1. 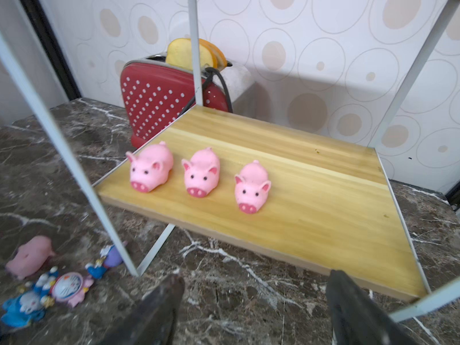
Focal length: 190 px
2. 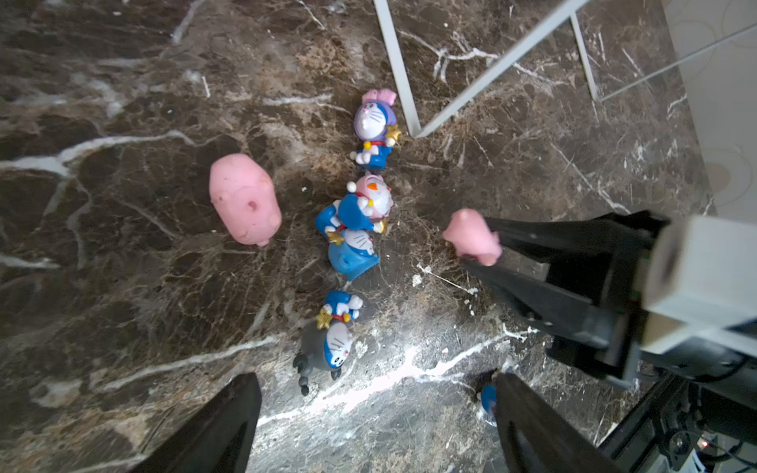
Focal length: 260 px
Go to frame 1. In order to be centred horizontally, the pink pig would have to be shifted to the right.
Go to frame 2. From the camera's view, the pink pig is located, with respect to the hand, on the left.
